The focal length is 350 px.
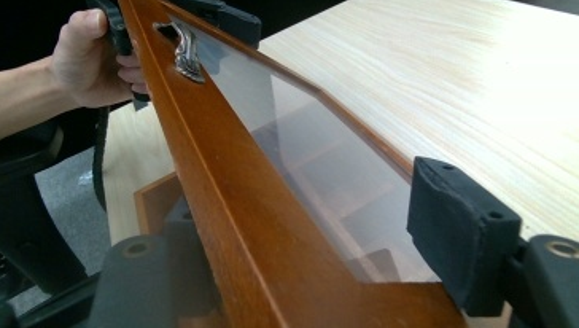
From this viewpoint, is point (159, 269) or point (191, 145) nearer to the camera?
point (159, 269)

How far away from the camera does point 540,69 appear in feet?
1.218

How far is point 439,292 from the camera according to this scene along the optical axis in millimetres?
89

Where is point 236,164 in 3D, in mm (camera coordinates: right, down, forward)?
(-14, 0, 93)

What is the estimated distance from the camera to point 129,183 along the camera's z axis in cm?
40.9

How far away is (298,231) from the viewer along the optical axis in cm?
8.1

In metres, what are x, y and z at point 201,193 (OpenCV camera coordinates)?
(-0.021, 0.007, 0.083)

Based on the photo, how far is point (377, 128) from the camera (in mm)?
368

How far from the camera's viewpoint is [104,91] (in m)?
0.344

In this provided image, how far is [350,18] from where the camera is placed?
57.1 centimetres

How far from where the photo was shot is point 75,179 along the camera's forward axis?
5.497 ft

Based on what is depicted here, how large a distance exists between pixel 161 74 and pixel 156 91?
0.036 feet

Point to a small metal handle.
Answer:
[185, 50]

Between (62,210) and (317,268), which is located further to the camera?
(62,210)

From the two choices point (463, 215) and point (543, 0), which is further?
point (543, 0)

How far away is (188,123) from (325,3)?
104.2cm

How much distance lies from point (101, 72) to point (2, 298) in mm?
1394

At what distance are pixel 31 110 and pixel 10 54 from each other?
2.370ft
